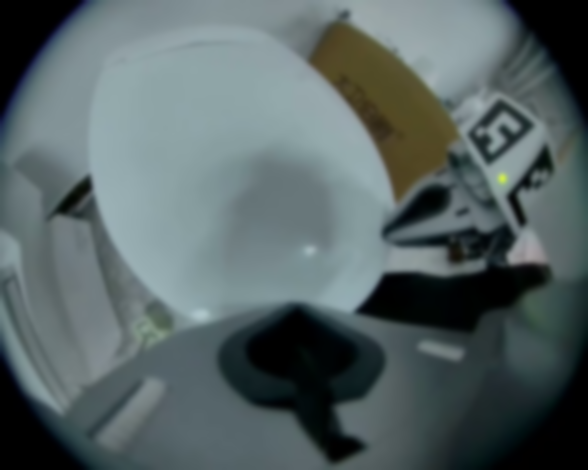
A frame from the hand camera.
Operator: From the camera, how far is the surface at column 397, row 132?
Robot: ~13.8 in
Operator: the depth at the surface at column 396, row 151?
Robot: ~15.4 in
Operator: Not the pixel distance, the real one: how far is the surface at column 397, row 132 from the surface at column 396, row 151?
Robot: ~2.8 in
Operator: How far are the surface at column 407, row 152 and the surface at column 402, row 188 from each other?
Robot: ~5.4 in
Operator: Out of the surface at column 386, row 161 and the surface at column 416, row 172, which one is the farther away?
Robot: the surface at column 386, row 161
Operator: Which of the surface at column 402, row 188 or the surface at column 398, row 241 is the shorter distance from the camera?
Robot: the surface at column 398, row 241
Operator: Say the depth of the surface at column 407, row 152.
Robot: ~14.3 in
